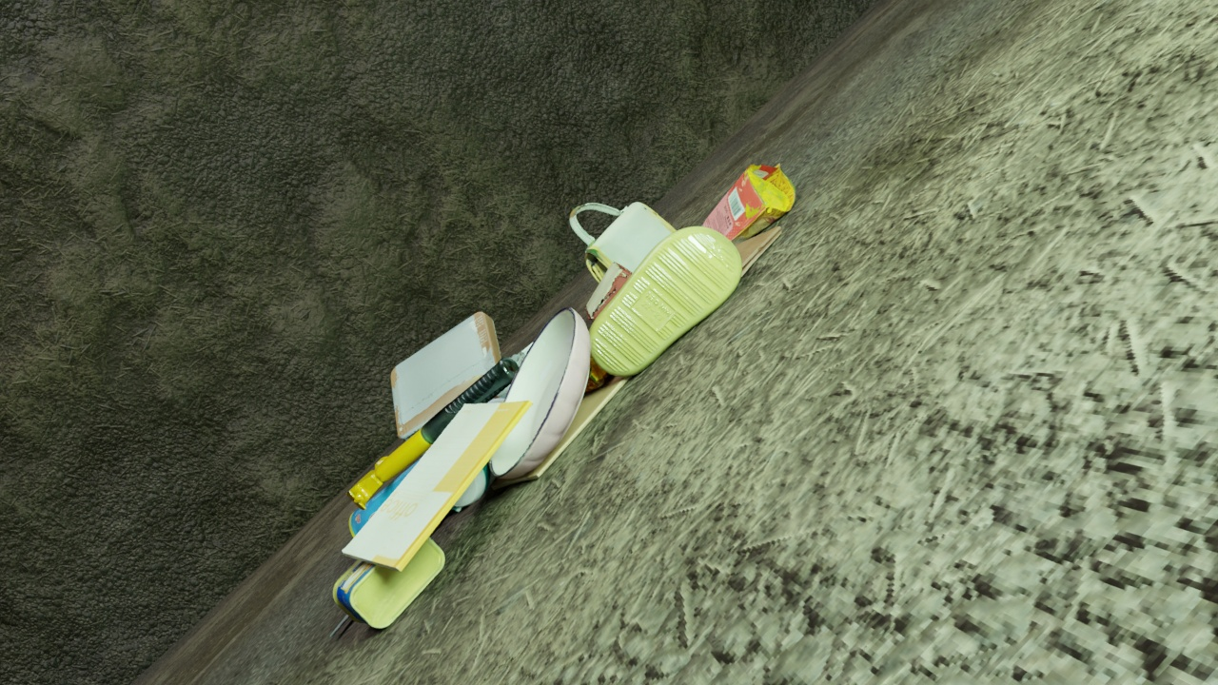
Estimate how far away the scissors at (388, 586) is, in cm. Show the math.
Edge pixels: (350, 619), (430, 538)
True span across the view ≈ 13.7 cm
Span in pixels = √((430 − 350)² + (619 − 538)²) = 114 px
Focal length ≈ 870 px
Distance = focal length × true span / span in pixels = 870 × 13.7 / 114 = 104.6 cm
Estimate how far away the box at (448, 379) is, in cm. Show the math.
Edge pixels: (393, 409), (494, 324)
True span across the view ≈ 18.6 cm
Span in pixels = √((494 − 393)² + (409 − 324)²) = 132 px
Distance = focal length × true span / span in pixels = 870 × 18.6 / 132 = 122.6 cm
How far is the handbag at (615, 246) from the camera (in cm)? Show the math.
Edge pixels: (572, 229), (675, 229)
True span across the view ≈ 16.6 cm
Span in pixels = 675 − 572 = 103 px
Distance = focal length × true span / span in pixels = 870 × 16.6 / 103 = 140.2 cm
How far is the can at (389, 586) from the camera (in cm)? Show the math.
Edge pixels: (351, 618), (430, 538)
True span across the view ≈ 11.3 cm
Span in pixels = √((430 − 351)² + (618 − 538)²) = 112 px
Distance = focal length × true span / span in pixels = 870 × 11.3 / 112 = 87.8 cm
